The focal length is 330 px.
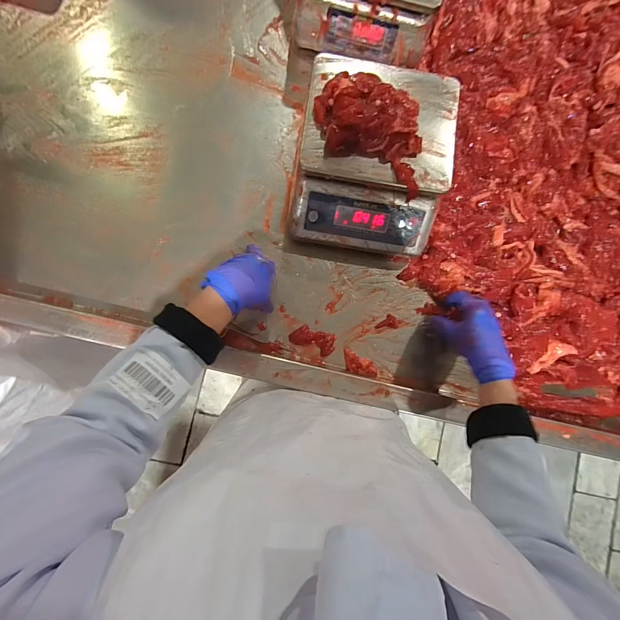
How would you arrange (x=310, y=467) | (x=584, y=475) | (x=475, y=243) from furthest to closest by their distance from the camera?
(x=584, y=475) > (x=475, y=243) > (x=310, y=467)

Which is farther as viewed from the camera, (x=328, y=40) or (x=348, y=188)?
(x=328, y=40)

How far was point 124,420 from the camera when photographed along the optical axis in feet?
1.032

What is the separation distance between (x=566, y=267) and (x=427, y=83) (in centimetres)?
36.3

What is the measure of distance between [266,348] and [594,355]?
53.1cm

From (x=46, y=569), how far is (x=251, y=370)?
35.3 centimetres

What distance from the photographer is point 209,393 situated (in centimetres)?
131.9

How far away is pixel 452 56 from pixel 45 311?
0.780 meters

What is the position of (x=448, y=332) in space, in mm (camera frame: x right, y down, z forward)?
(214, 35, 511)

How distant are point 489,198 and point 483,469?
415 millimetres

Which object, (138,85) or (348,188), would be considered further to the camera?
(138,85)

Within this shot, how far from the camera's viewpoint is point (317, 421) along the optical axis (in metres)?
0.321

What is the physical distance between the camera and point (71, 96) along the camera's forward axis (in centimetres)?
55.9

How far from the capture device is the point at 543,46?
54.5 centimetres

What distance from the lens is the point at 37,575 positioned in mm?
145

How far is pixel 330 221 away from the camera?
52.1 centimetres

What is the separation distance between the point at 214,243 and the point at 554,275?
1.833 feet

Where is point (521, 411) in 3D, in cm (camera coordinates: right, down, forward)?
(26.5, 12.7, 41.4)

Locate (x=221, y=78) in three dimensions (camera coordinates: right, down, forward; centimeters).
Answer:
(-15.8, -41.3, 58.9)

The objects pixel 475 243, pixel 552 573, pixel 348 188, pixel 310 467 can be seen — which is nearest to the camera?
pixel 310 467

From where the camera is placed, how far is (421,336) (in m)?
0.561

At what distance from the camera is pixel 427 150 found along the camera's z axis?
0.478m

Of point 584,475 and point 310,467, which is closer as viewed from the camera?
point 310,467
